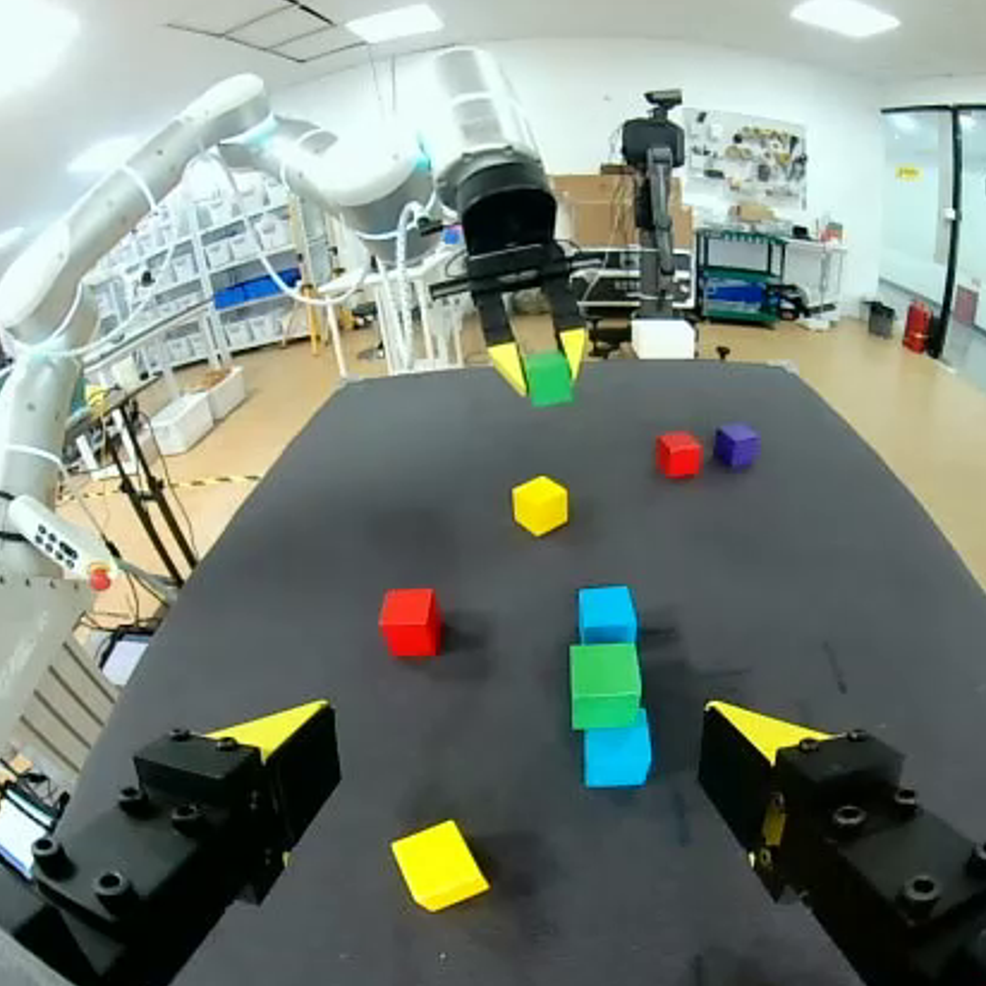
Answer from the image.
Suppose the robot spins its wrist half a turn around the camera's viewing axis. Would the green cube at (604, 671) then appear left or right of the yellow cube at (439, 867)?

left

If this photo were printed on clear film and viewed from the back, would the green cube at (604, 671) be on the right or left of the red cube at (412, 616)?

left

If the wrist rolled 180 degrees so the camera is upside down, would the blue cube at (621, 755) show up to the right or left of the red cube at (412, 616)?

left

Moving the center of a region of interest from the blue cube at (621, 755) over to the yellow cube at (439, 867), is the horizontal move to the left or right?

left

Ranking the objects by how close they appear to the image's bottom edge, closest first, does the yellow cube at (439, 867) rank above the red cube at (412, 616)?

yes

